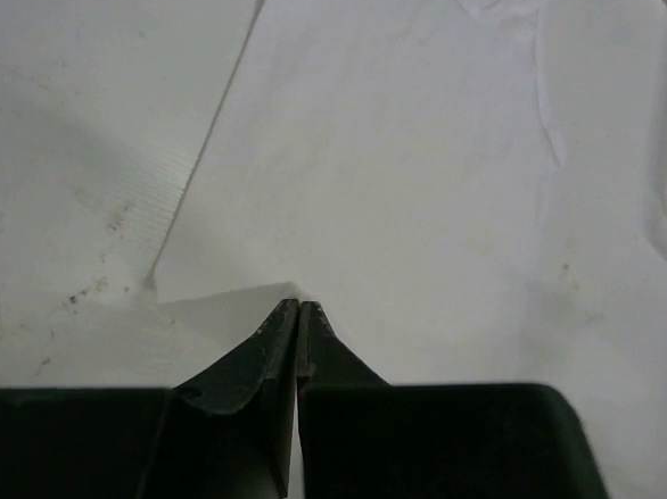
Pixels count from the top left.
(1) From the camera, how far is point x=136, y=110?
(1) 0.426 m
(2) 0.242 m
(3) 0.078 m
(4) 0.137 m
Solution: (2)
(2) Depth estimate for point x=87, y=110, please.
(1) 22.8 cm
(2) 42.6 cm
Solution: (1)
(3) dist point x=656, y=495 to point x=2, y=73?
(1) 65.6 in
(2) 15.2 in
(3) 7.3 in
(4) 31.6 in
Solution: (4)
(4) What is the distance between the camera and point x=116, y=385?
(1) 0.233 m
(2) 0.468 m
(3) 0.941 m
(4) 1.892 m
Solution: (1)
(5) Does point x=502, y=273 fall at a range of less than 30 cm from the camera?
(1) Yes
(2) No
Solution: (2)
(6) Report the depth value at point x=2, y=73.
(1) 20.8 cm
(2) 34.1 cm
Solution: (1)
